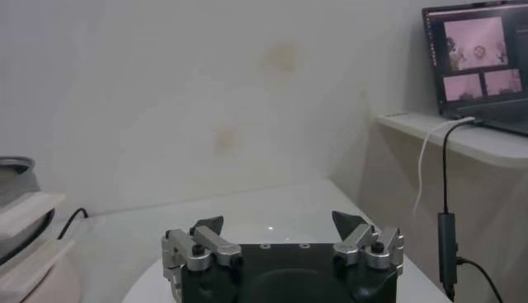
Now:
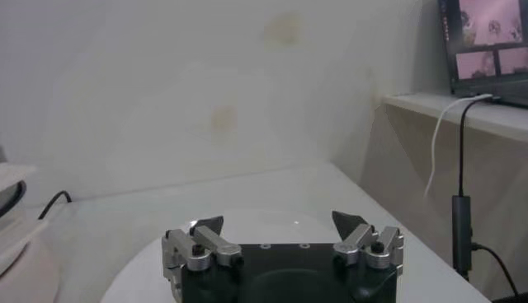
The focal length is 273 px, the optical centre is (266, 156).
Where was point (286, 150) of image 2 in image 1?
[286, 168]
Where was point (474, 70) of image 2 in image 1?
[461, 92]
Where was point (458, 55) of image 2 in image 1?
[445, 78]
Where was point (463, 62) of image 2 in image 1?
[450, 85]
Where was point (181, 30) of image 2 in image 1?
[188, 62]
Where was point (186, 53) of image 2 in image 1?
[191, 83]
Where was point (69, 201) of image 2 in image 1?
[86, 217]
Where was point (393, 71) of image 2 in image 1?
[386, 92]
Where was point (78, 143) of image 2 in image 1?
[95, 165]
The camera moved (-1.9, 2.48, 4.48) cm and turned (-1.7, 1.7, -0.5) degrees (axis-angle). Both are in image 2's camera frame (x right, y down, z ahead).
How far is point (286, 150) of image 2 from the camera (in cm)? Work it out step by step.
Same point in image 1: (286, 168)
Lens distortion: small
Without the rotation = (286, 168) rotated by (1.7, -1.7, 0.5) degrees = (278, 160)
Disparity in y = 160 - 150 = 10 px
Pixels from centre = 160 - 156 = 4 px
Depth = (focal length * move down - pixels from centre * move ahead) / disparity = (273 * 2.48 - 4 * 4.48) / 10 = (677.04 - 17.92) / 10 = 659.12 / 10 = 65.9 cm
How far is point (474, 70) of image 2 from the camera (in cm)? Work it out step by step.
Same point in image 1: (461, 92)
Lens distortion: small
Without the rotation = (461, 92) rotated by (1.7, -1.7, 0.5) degrees = (451, 86)
Disparity in x = 451 - 474 = -23 px
Pixels from centre = 451 - 266 = 185 px
Depth = (focal length * move right - pixels from centre * move ahead) / disparity = (273 * (-1.9) - 185 * 4.48) / (-23) = (-518.7 - 828.8) / (-23) = -1347.5 / (-23) = 58.6 cm
